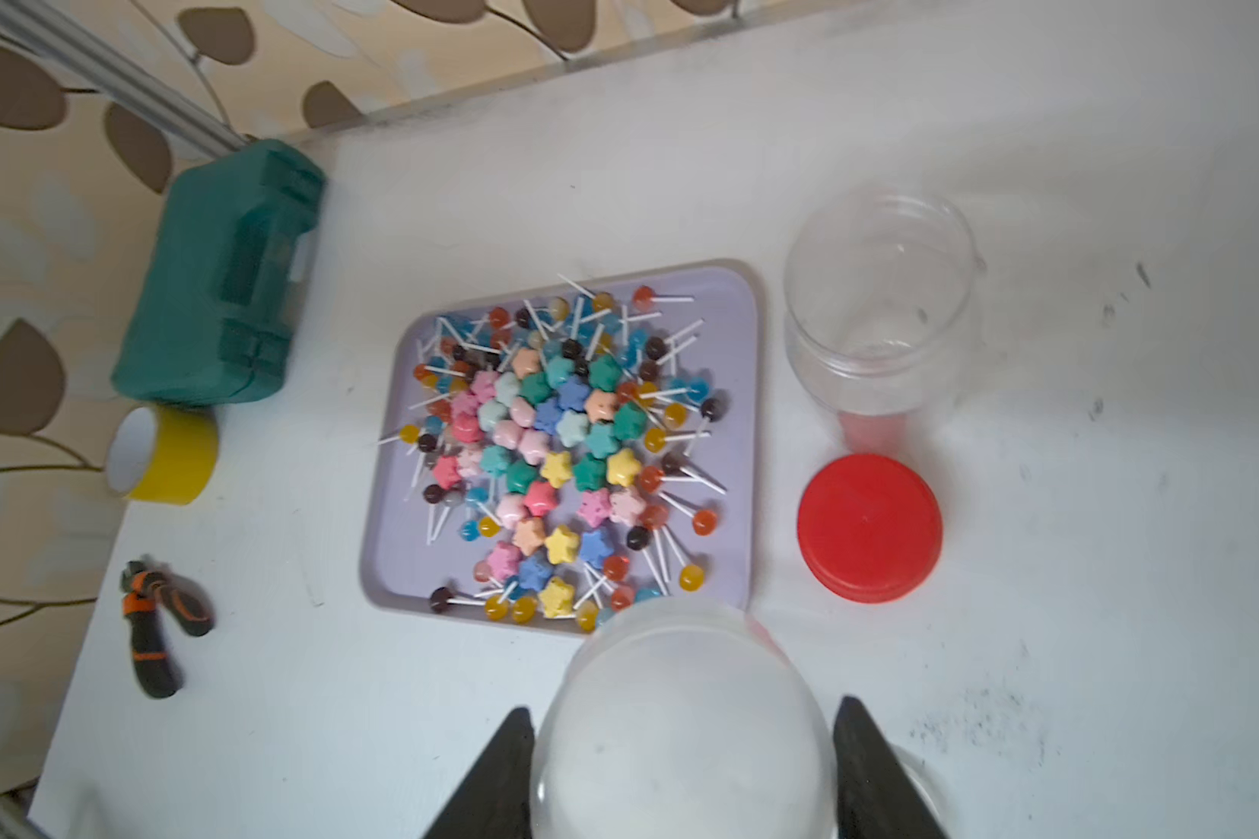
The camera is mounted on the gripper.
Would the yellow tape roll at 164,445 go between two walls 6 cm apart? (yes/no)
No
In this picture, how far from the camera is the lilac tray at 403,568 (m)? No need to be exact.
Maybe 0.39 m.
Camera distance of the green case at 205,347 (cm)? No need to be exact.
Depth: 47 cm.
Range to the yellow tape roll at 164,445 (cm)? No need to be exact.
The camera is 48 cm from the yellow tape roll at 164,445.
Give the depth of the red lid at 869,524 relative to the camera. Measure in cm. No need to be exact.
That's 25 cm.
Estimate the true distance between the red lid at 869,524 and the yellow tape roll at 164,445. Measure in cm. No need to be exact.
Straight line: 62 cm.
